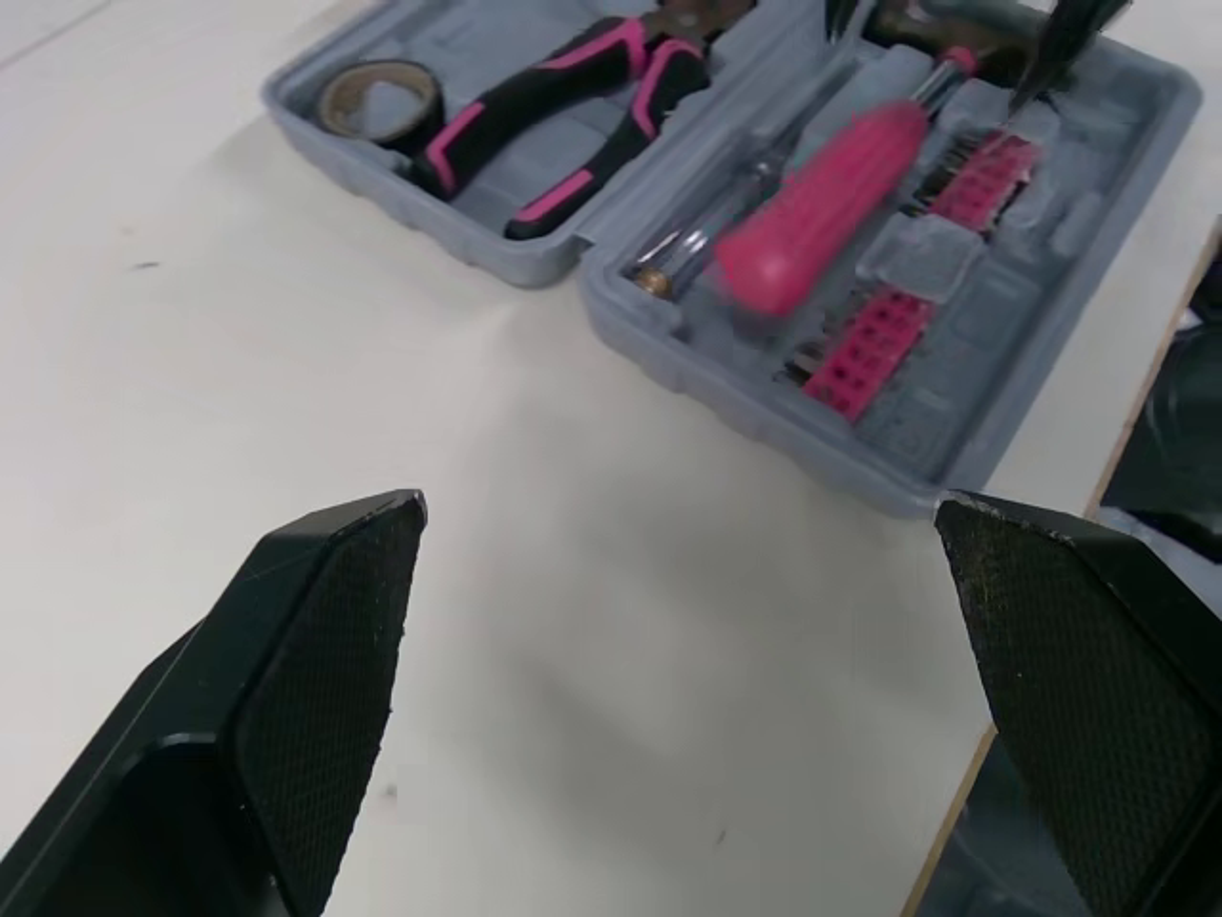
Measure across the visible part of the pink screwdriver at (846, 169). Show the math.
True size ≈ 2.3 cm
Endpoints: (825, 147), (880, 203)
Size in the image = √((880 - 825)² + (203 - 147)²) = 78 px
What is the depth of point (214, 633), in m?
0.06
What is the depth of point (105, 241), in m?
0.23
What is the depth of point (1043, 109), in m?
0.24
